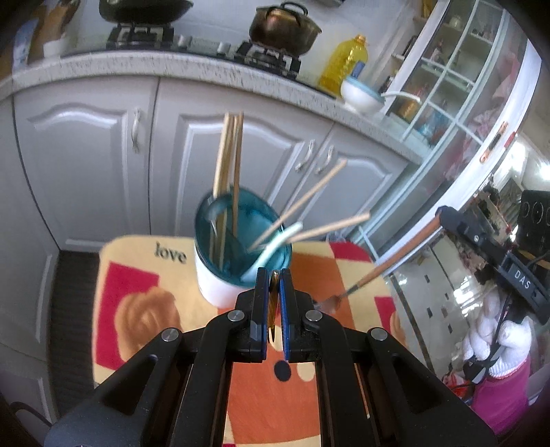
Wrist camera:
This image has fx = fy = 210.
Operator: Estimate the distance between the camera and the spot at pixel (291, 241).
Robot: Somewhere near 26.7 centimetres.
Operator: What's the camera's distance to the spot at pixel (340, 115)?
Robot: Close to 47.4 centimetres.
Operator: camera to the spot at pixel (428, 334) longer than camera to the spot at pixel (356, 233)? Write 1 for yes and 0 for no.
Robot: 1
